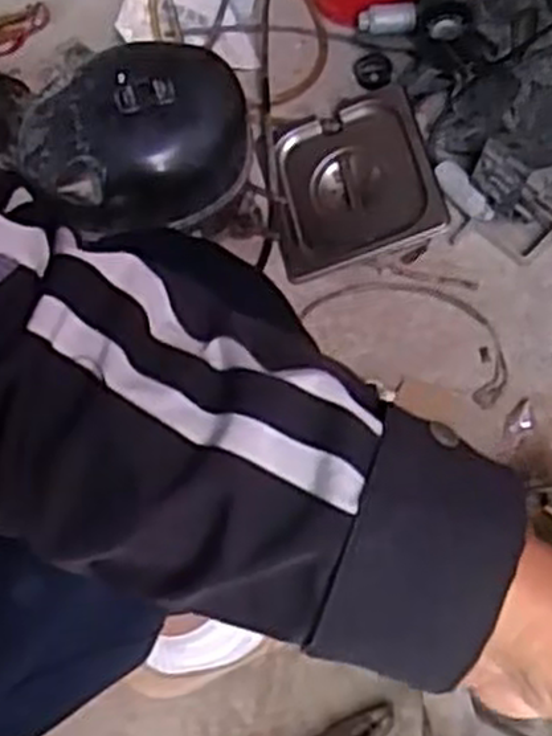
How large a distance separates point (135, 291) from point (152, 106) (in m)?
0.452

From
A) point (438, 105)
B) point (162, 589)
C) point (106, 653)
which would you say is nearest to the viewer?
point (162, 589)

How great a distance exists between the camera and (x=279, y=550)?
287 mm

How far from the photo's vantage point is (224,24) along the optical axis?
3.226 feet

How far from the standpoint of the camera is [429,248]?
882 millimetres

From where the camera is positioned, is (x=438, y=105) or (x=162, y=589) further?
(x=438, y=105)

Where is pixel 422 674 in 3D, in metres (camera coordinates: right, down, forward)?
(0.044, 0.090, 0.297)

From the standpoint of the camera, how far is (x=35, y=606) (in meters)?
0.371

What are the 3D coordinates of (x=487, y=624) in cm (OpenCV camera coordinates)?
(6.0, 7.2, 28.0)

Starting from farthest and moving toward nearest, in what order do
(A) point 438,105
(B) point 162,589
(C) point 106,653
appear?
(A) point 438,105
(C) point 106,653
(B) point 162,589

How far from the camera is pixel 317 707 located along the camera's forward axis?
74.8 centimetres

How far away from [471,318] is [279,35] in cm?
36.8

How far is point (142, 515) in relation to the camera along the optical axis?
0.296 m

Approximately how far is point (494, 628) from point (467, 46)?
0.725 metres

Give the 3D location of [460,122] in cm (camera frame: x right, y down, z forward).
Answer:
(17.8, -23.8, 91.2)

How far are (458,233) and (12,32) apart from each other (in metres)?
0.514

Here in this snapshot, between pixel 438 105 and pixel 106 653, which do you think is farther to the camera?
pixel 438 105

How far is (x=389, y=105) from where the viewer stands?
89.1 centimetres

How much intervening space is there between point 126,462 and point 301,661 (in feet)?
1.654

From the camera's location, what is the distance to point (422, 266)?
87.6 cm

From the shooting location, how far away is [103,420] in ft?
0.977

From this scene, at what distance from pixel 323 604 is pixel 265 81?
75.7 cm
